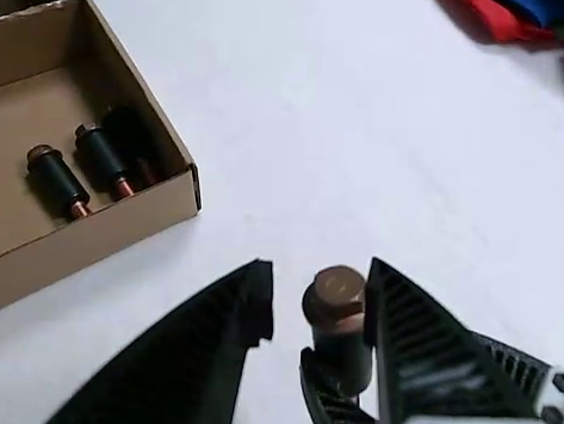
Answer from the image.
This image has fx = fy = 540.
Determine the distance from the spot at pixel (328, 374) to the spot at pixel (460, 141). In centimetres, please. 26.3 cm
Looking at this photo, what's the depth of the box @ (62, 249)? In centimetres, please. 27.9 cm
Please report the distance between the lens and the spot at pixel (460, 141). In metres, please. 0.373 m
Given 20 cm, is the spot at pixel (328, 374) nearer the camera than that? Yes
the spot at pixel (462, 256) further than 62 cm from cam No
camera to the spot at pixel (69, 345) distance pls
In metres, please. 0.287 m
